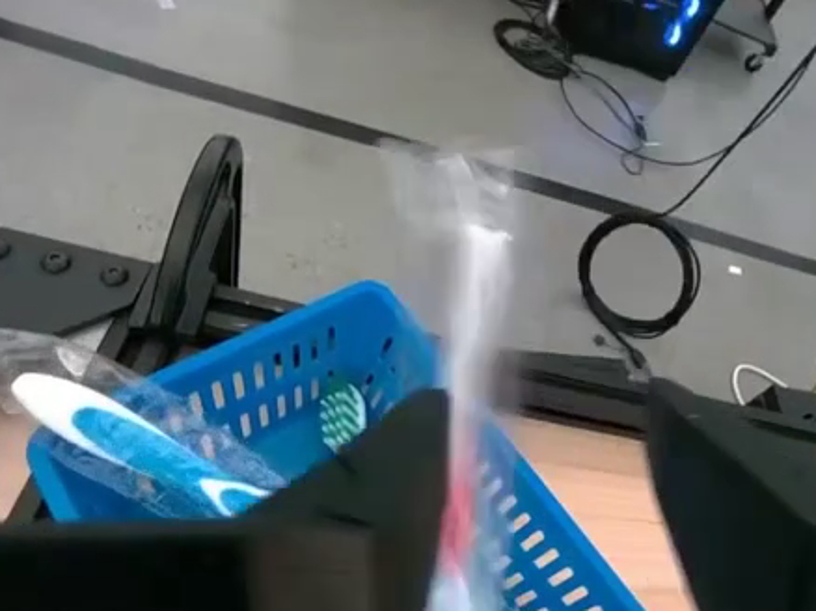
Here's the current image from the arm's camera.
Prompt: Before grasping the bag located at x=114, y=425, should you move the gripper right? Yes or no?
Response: no

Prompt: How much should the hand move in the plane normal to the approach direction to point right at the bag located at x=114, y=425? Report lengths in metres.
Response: left: 0.114 m, then down: 0.036 m

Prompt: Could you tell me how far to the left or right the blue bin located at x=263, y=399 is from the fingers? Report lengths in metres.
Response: left: 0.091 m

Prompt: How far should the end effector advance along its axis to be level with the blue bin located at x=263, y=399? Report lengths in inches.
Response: ~3.6 in

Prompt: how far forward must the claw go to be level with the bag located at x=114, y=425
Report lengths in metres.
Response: ~0.046 m

